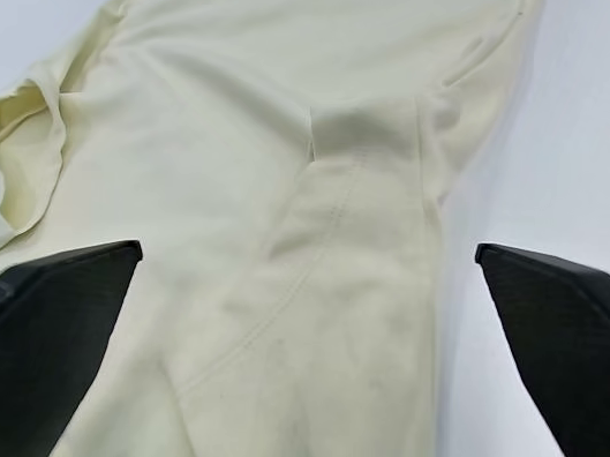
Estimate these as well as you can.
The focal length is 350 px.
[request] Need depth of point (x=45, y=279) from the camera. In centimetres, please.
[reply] 6.6 centimetres
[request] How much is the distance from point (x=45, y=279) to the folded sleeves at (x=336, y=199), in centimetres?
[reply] 10.0 centimetres
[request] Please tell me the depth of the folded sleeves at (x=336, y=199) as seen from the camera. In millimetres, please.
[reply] 143 millimetres
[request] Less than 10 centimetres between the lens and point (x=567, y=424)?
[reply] yes
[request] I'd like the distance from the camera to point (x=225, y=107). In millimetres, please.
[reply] 206 millimetres
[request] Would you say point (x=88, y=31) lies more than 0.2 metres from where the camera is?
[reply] yes
